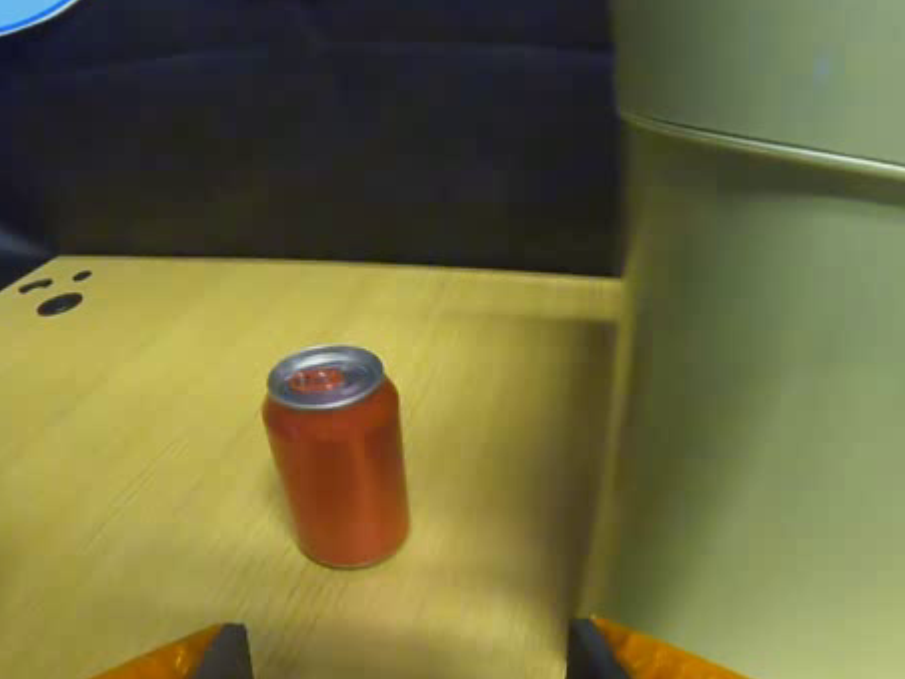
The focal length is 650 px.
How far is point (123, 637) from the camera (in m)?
0.297
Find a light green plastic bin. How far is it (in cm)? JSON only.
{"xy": [881, 439], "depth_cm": 12.3}
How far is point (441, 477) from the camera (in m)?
0.394
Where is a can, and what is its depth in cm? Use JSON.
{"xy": [329, 393], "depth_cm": 28.9}
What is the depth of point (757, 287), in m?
0.118
